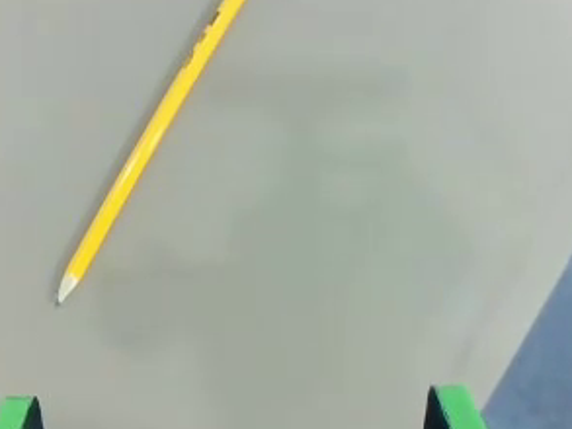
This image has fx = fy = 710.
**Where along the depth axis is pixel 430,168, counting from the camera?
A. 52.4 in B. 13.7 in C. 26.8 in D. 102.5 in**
B. 13.7 in

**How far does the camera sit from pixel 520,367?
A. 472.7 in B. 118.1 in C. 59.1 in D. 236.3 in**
C. 59.1 in

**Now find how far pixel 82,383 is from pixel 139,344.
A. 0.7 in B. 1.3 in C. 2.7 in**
B. 1.3 in

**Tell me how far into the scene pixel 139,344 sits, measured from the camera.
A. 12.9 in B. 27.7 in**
A. 12.9 in

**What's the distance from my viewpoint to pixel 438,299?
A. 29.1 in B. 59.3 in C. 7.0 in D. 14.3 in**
D. 14.3 in

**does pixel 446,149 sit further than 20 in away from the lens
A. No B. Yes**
A. No

